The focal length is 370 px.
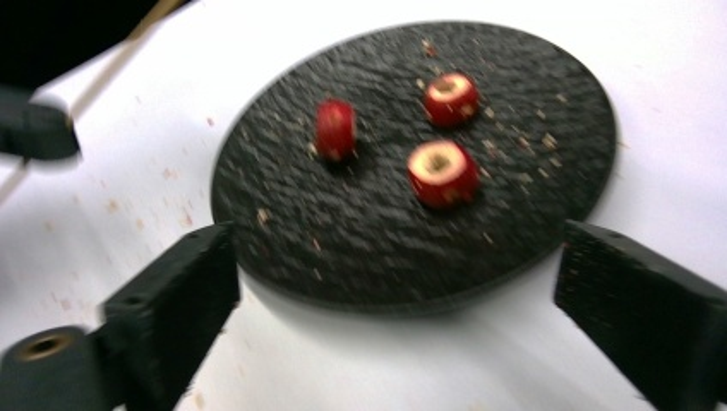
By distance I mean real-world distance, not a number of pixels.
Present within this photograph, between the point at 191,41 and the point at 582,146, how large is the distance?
1.273 ft

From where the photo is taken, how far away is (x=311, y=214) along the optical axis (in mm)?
191

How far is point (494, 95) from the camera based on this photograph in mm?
208

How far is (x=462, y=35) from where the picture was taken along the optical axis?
238mm

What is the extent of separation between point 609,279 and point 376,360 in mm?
101

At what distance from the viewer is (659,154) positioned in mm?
175

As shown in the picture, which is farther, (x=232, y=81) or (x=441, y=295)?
(x=232, y=81)

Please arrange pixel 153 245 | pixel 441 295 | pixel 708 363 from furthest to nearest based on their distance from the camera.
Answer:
pixel 153 245, pixel 441 295, pixel 708 363

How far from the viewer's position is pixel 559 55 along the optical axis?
0.655 feet

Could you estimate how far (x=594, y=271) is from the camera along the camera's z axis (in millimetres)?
79

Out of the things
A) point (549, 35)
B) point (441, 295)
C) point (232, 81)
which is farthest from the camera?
point (232, 81)

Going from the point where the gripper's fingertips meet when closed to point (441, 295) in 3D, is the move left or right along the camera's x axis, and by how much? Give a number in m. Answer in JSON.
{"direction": "right", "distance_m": 0.020}

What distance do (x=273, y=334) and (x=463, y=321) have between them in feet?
0.28

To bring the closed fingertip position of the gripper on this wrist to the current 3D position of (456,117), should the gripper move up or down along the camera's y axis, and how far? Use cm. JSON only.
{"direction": "up", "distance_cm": 5.4}

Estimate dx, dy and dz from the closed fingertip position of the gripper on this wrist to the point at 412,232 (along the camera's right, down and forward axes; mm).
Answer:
(14, 6, 57)

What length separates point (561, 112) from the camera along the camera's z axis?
0.18 meters

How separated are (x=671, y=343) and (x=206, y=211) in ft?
0.74

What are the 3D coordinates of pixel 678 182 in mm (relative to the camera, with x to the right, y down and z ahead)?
(141, -10, 165)

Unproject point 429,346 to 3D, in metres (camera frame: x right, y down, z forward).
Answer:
(0.027, 0.057, 0.150)

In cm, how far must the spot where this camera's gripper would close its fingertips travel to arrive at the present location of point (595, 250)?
5.3

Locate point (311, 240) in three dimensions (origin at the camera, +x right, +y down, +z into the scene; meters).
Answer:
(-0.025, 0.017, 0.178)

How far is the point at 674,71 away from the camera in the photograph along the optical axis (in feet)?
0.66

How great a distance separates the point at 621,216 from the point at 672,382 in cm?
11.9

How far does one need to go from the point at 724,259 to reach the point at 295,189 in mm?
189

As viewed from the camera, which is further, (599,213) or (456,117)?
(456,117)

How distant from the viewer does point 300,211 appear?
0.635 feet

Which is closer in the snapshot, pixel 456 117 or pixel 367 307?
pixel 367 307
